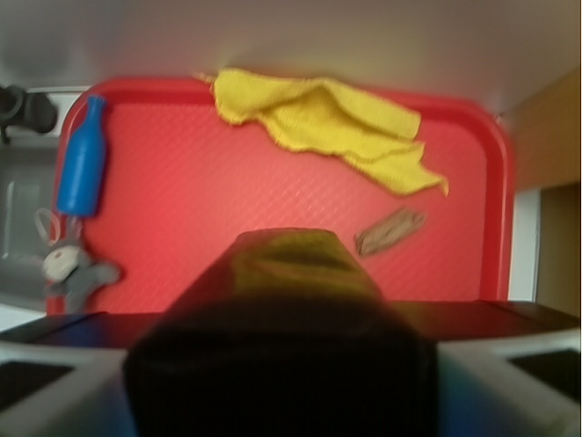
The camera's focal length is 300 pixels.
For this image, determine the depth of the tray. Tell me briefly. Roughly 26.9 centimeters.
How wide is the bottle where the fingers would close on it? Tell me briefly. About 3.2 centimeters across.
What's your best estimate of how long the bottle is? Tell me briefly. I'd guess 10.9 centimeters.
